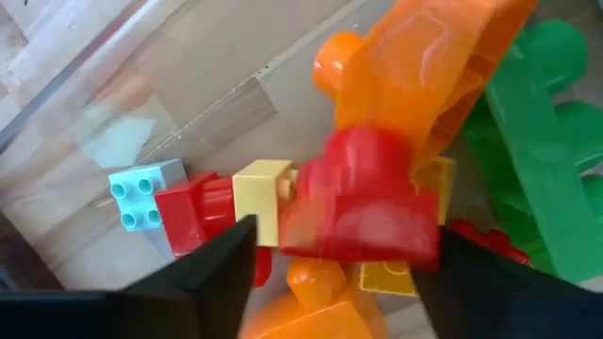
Which side should I shove the light blue brick at pixel [137, 183] from, left or right, so it slides out of the frame across the more distant side edge?
=> left
From the camera's viewpoint, should the yellow brick at pixel [265, 180] be moved left or right to close the sideways gap to the light blue brick at pixel [137, 183]?
=> left
